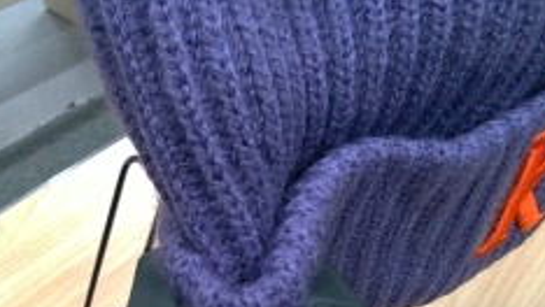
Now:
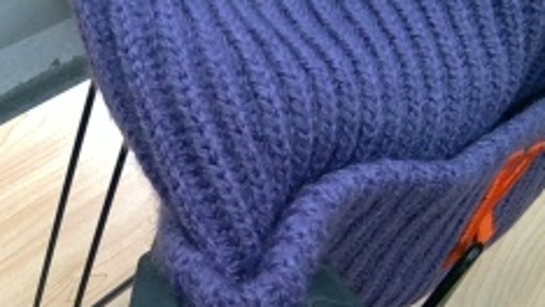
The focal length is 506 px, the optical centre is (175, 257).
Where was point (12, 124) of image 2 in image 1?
[36, 197]
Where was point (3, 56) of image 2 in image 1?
[21, 102]
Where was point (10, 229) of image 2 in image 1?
[37, 303]
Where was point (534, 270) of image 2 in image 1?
out of view
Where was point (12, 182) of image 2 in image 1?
[38, 256]
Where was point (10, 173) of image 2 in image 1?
[36, 247]
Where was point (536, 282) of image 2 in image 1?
out of view
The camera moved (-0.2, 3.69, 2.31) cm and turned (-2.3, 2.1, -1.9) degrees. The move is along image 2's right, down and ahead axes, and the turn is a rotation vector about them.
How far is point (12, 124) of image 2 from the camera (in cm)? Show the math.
Same point in image 1: (36, 197)
Lens distortion: small
Without the rotation = (36, 197) rotated by (2.3, -2.1, 1.9) degrees = (17, 171)
Parallax in y = 171 − 124 = 47 px
Pixels from centre = 171 − 257 = -86 px
Depth = (focal length × move down − pixels from centre × move ahead) / parallax = (506 × 3.69 − (-86) × 2.31) / 47 = (1867.14 − (-198.66)) / 47 = 2065.8 / 47 = 44.0 cm
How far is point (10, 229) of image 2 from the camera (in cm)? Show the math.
Same point in image 1: (37, 303)
Lens distortion: small
Without the rotation = (37, 303) rotated by (2.3, -2.1, 1.9) degrees = (16, 278)
Parallax in y = 278 − 229 = 49 px
Pixels from centre = 278 − 257 = 21 px
Depth = (focal length × move down − pixels from centre × move ahead) / parallax = (506 × 3.69 − 21 × 2.31) / 49 = (1867.14 − 48.51) / 49 = 1818.63 / 49 = 37.1 cm
